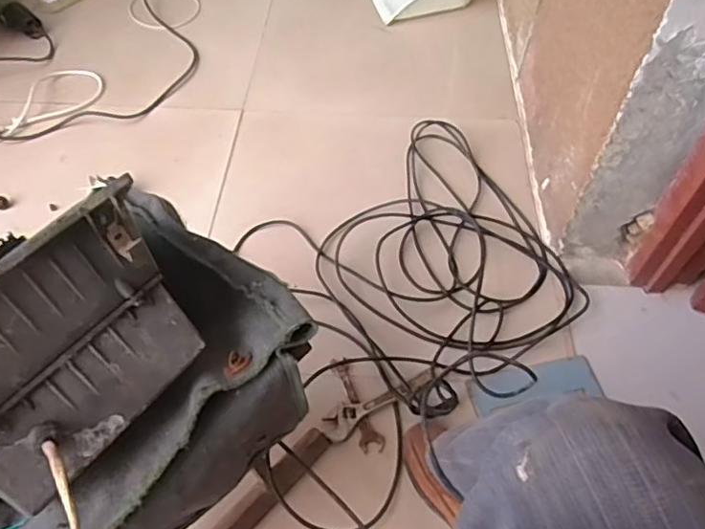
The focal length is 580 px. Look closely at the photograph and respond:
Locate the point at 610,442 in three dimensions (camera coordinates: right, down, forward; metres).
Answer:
(0.136, 0.093, 0.309)

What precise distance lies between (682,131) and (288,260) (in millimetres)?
618

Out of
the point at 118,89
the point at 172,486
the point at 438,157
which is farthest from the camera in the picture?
the point at 118,89

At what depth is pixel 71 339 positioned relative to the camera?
0.47 m

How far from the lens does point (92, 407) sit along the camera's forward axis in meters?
0.48

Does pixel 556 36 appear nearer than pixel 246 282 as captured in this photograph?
No

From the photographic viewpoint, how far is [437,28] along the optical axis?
1397 millimetres

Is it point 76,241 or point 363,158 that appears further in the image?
point 363,158

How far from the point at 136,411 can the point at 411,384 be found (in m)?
0.45

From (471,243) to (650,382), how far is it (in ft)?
1.18

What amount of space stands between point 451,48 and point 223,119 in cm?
60.5

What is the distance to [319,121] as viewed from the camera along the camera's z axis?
3.974 ft

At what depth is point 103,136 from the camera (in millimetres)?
1151

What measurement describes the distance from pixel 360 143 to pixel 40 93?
667mm

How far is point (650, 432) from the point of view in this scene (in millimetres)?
320

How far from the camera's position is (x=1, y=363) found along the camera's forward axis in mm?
439

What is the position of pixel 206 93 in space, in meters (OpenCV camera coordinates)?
(-0.311, -0.364, 1.224)

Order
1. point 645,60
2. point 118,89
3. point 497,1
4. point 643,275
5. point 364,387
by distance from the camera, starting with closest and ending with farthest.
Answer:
point 645,60
point 364,387
point 643,275
point 118,89
point 497,1

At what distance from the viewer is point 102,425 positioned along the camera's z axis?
0.48 m

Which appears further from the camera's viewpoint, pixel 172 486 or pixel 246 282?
pixel 246 282

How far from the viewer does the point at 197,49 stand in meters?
1.31

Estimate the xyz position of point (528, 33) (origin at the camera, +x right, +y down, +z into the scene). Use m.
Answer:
(0.373, -0.489, 1.205)

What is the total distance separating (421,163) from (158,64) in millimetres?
627
